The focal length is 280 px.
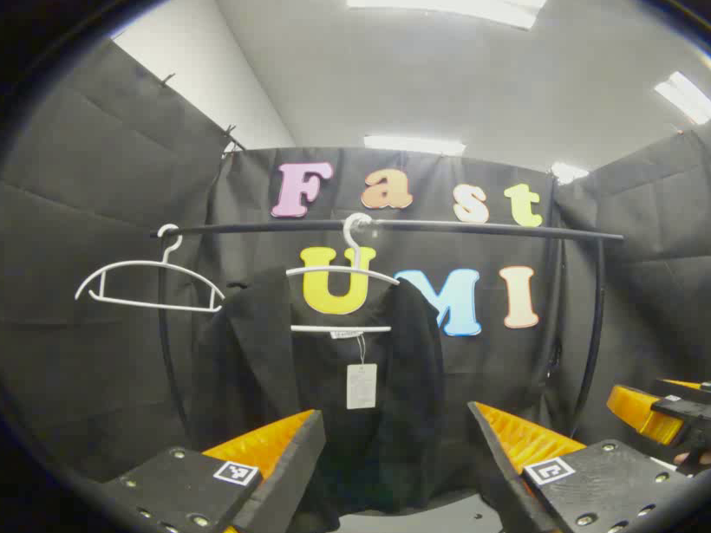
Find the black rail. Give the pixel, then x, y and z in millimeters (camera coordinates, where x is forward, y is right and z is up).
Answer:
(416,226), at (410, 92, 70)

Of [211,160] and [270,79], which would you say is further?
[270,79]

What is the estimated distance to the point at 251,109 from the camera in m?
2.079

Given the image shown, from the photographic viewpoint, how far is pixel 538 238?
3.160ft

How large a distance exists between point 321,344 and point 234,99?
2.420 meters

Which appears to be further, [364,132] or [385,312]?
[364,132]

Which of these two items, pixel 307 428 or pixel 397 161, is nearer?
pixel 307 428

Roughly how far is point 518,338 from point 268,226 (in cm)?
96.0

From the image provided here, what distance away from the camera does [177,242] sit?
567mm

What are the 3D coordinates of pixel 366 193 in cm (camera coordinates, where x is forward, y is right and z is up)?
(135.6, 4.8, 41.8)

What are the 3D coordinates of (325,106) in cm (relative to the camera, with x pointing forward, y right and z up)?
(259.7, -39.7, 201.4)

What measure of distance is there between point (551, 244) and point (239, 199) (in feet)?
4.965

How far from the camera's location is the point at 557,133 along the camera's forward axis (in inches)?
87.16

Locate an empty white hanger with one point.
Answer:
[146,287]

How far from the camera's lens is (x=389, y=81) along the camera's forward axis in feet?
7.148

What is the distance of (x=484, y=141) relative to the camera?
275.7cm

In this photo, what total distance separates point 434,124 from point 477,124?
493 millimetres

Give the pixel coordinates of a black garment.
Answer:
(323, 390)

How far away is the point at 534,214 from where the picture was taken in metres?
0.997

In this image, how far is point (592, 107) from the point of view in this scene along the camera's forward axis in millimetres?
1606
